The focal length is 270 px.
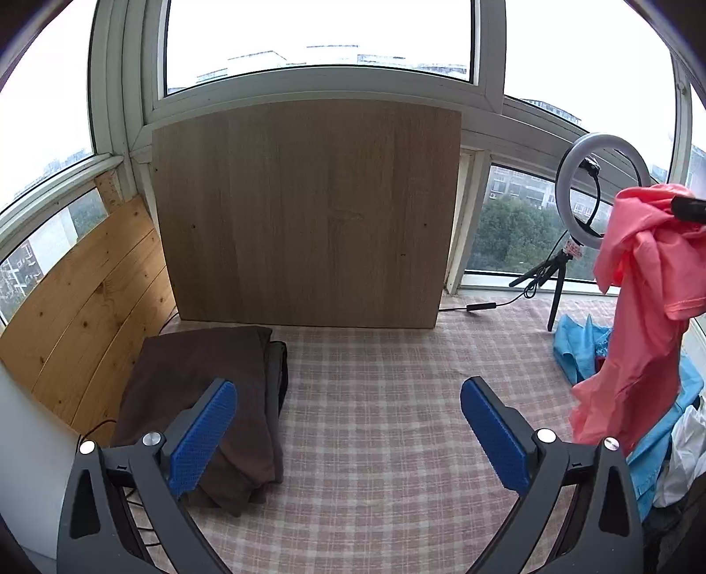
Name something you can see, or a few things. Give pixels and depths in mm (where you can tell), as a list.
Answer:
- folded brown garment (191, 368): 369 mm
- plaid-covered table (375, 441): 336 mm
- tripod (595, 189)
- wooden board (305, 212): 405 mm

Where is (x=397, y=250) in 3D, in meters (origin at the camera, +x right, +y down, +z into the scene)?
(0.078, -0.080, 0.434)

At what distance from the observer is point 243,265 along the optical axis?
18.20 inches

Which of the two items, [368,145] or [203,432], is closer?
[203,432]

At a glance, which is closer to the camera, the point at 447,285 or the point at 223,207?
the point at 223,207

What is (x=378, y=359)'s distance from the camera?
45.0 cm

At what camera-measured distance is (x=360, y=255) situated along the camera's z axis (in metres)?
0.444

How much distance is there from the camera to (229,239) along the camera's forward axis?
1.423 ft

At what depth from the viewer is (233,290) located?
1.624 ft

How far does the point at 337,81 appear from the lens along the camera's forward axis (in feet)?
1.067

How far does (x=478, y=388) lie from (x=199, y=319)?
597 mm

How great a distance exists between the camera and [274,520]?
24.4 cm

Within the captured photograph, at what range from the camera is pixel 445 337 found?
19.39 inches

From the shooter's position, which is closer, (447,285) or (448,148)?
(448,148)

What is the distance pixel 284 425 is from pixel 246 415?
62mm

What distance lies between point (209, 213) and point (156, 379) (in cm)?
29.5

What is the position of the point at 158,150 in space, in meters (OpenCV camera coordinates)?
(-0.332, -0.259, 0.334)

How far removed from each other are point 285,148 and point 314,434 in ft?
1.343
